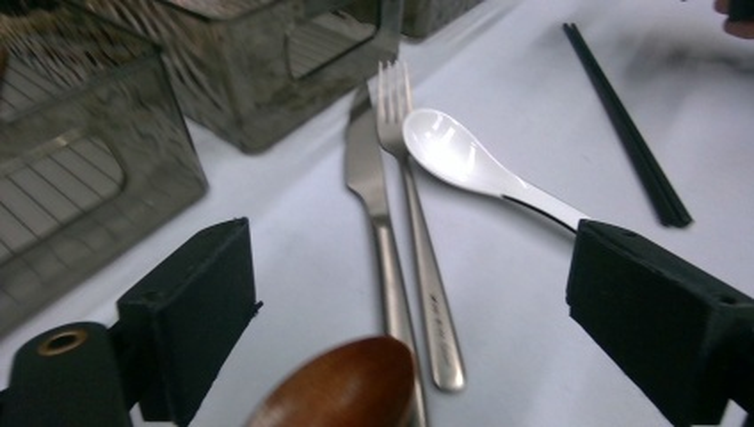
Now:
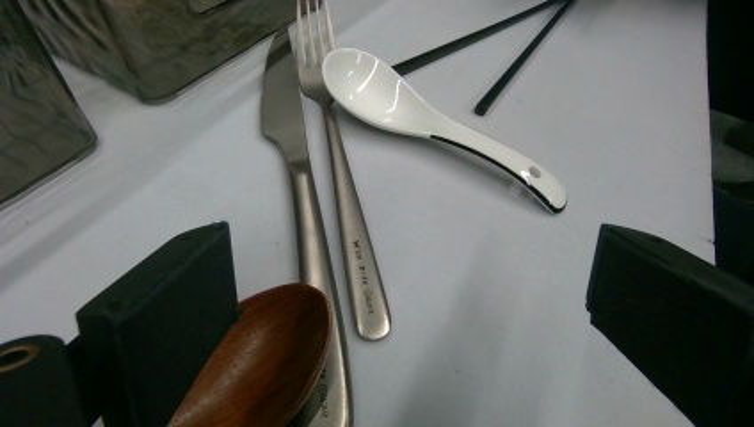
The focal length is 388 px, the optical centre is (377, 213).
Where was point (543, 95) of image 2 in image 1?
[611, 152]
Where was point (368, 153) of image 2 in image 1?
[445, 210]
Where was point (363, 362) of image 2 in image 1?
[441, 412]
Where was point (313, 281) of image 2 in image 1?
[395, 332]
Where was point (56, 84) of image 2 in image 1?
[186, 145]
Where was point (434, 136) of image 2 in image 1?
[506, 196]
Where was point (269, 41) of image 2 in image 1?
[351, 95]
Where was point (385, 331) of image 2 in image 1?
[459, 384]
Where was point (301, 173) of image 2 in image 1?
[382, 226]
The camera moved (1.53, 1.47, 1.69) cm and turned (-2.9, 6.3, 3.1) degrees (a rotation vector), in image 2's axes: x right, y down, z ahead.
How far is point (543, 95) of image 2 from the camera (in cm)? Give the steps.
Match in image 1: (611, 152)
Lens distortion: small
Corrected for the turn = (611, 152) rotated by (2.9, -6.3, -3.1) degrees = (554, 125)
Parallax in y = 125 − 95 = 30 px
Pixels from centre = 125 − 213 = -88 px
Depth = (focal length × move down − pixels from centre × move ahead) ÷ parallax = (388 × 1.47 − (-88) × 1.69) ÷ 30 = (570.36 − (-148.72)) ÷ 30 = 719.08 ÷ 30 = 24.0 cm
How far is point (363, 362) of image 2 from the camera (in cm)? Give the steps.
Match in image 1: (441, 412)
Lens distortion: small
Corrected for the turn = (441, 412) rotated by (2.9, -6.3, -3.1) degrees = (407, 383)
Parallax in x = 407 − 363 = 44 px
Pixels from centre = 407 − 377 = 30 px
Depth = (focal length × move right − pixels from centre × move ahead) ÷ parallax = (388 × 1.53 − 30 × 1.69) ÷ 44 = (593.64 − 50.7) ÷ 44 = 542.94 ÷ 44 = 12.3 cm
